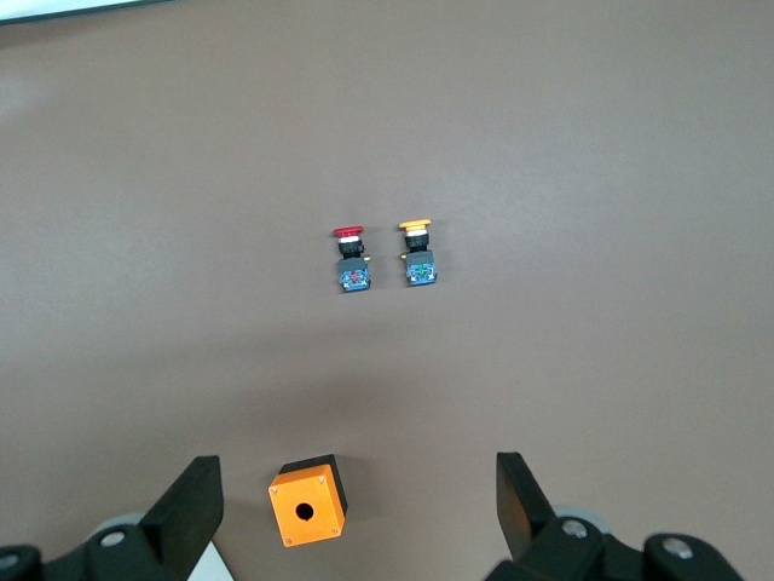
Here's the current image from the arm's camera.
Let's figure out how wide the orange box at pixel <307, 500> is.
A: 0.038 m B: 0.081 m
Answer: B
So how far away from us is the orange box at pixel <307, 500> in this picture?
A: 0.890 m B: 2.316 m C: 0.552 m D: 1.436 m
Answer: C
